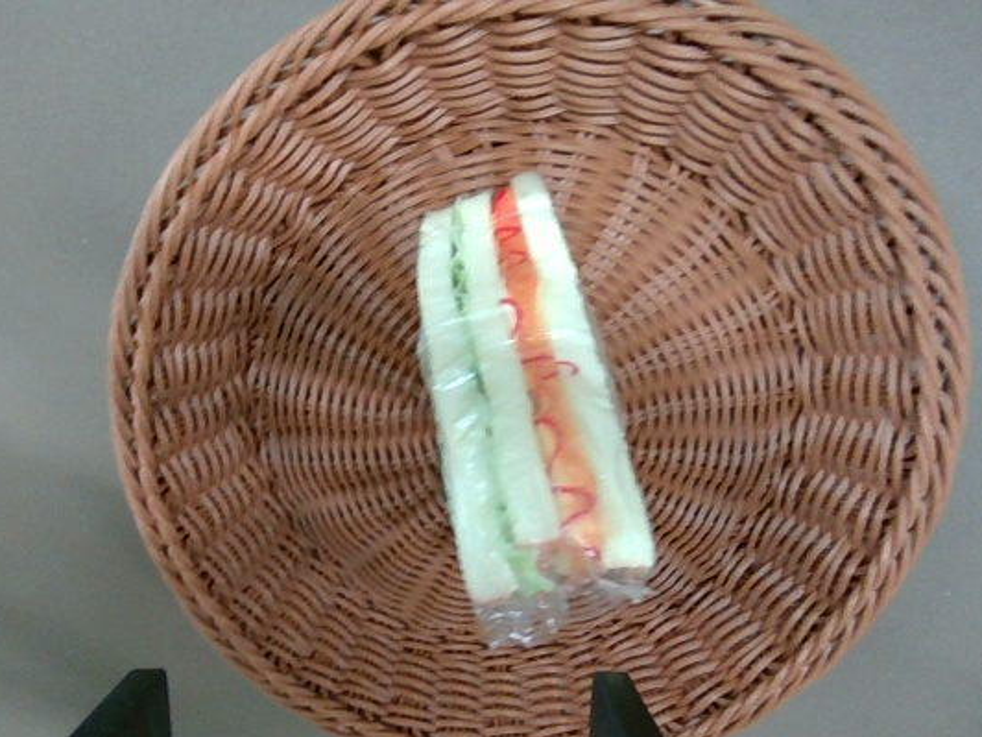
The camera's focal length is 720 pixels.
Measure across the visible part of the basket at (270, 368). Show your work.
Real span ≈ 28.9 cm
Edges: (111, 389), (968, 389)
Span in pixels = 968 - 111 = 857 px
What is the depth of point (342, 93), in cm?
23.1
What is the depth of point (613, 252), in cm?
26.6
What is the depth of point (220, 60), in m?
0.268
